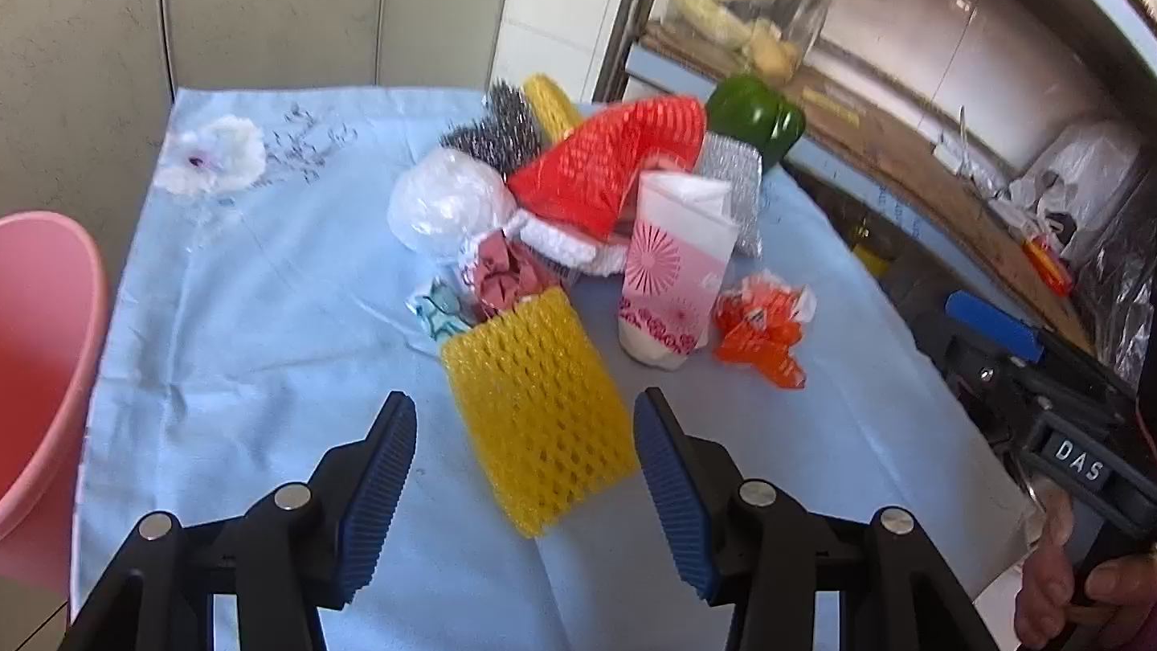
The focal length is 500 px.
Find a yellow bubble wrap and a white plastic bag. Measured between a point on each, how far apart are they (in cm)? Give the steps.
Yellow bubble wrap: at (538, 399), depth ≈ 16.1 cm
White plastic bag: at (449, 200), depth ≈ 22.9 cm
Difference across the image ≈ 8.6 cm
Depth difference = 22.9 - 16.1 = 6.8 cm
Distance = √(difference across the image² + depth difference²) = √(8.6² + 6.8²) = 11.0 cm
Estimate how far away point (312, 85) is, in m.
0.727
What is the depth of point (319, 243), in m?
0.246
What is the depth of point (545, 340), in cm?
16.2
